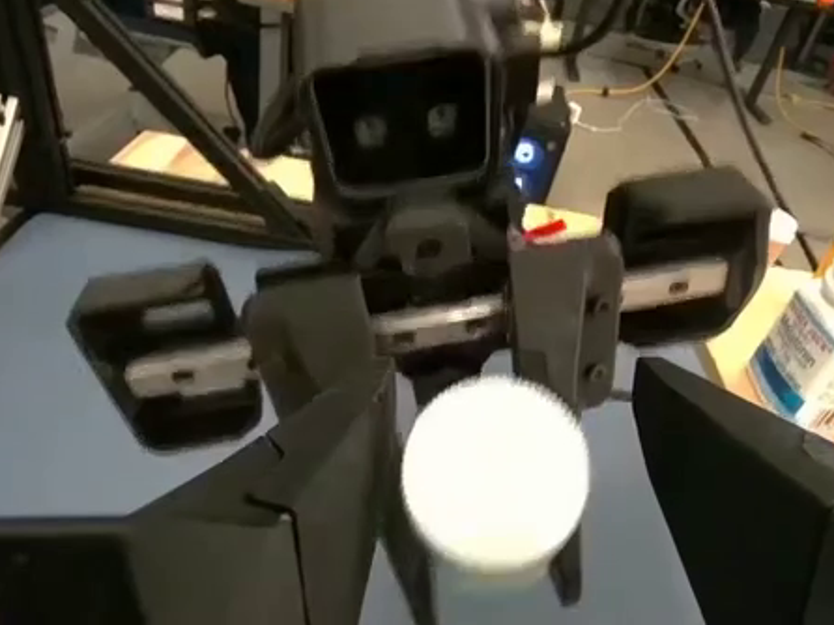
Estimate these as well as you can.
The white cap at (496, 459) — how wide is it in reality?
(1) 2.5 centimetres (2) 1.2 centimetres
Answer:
(1) 2.5 centimetres
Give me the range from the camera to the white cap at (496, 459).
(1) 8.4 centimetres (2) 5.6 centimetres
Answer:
(1) 8.4 centimetres
